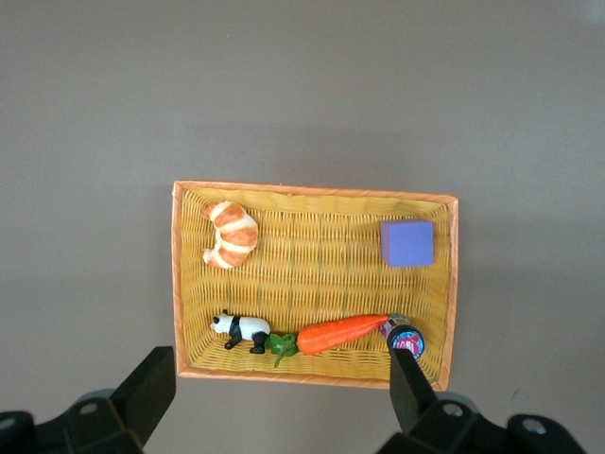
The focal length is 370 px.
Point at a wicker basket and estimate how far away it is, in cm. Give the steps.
Position in the image: (316, 269)
Edges: (173, 278), (455, 293)
Span in pixels = √((455 − 173)² + (293 − 278)²) = 282 px
Physical span ≈ 39.6 cm
Distance from the camera = focal length × physical span ÷ span in pixels = 370 × 39.6 ÷ 282 = 52.0 cm
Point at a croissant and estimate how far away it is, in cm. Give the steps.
Position in the image: (236, 236)
Edges: (230, 201), (230, 268)
Span in pixels = 268 − 201 = 67 px
Physical span ≈ 9.6 cm
Distance from the camera = focal length × physical span ÷ span in pixels = 370 × 9.6 ÷ 67 = 53.0 cm
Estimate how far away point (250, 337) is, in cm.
54.9
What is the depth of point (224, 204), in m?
0.529
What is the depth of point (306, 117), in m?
0.554
